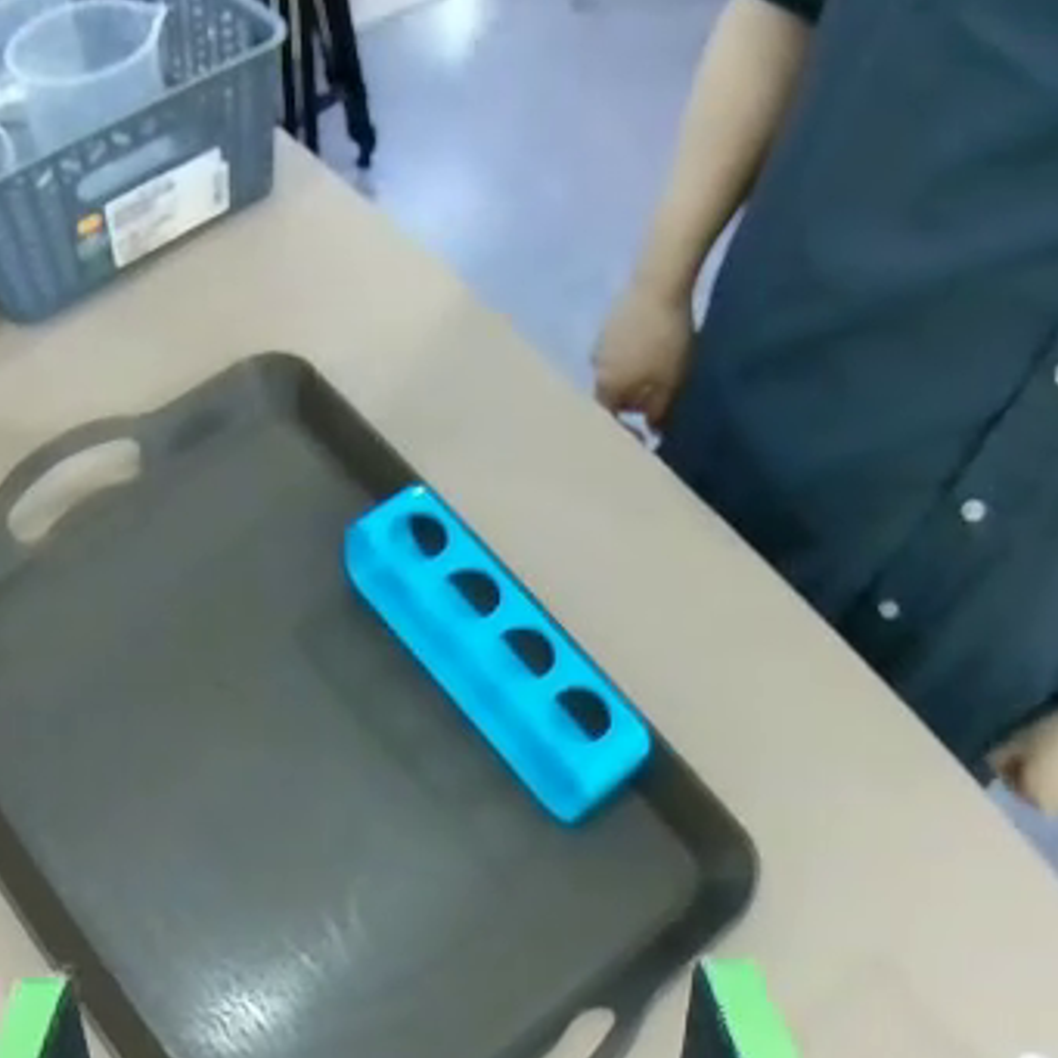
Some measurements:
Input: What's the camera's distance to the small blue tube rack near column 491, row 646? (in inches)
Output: About 19.7in from the camera.
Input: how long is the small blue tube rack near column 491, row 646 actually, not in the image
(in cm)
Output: Approximately 17.1cm.
